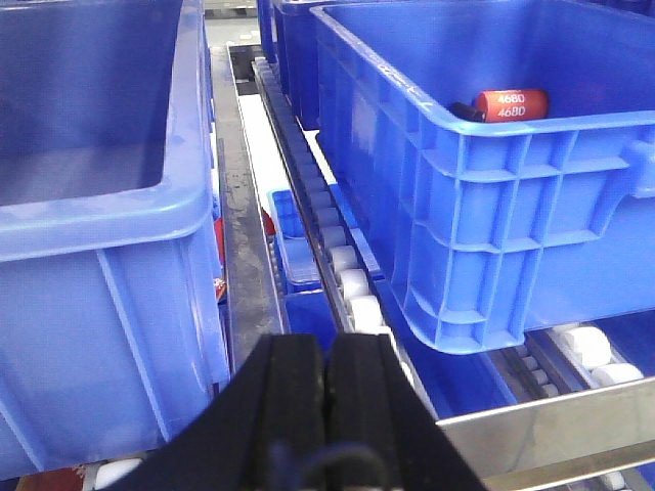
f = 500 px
* **the blue bin at x=481, y=174 depth from viewpoint:** 269 millimeters
* **the blue bin at x=481, y=174 ↔ the red cylindrical capacitor at x=504, y=105 distance:** 444 millimeters
* **the steel rail at x=542, y=431 depth value:** 299 millimeters
* **lens-to-red cylindrical capacitor at x=504, y=105 distance:** 664 millimeters
* **closer to camera (the spot at pixel x=645, y=98 vs the spot at pixel x=403, y=215):** The spot at pixel x=403, y=215
* **depth to the spot at pixel x=525, y=454:** 303 millimeters
